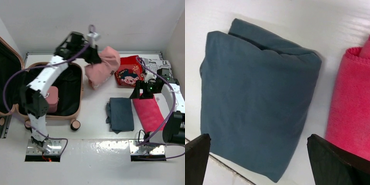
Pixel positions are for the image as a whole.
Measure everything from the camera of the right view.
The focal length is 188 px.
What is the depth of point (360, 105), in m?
0.21
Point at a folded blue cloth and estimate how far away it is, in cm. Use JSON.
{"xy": [258, 94], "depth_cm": 24.2}
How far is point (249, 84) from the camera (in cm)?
24.1
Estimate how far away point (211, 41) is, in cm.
24.0
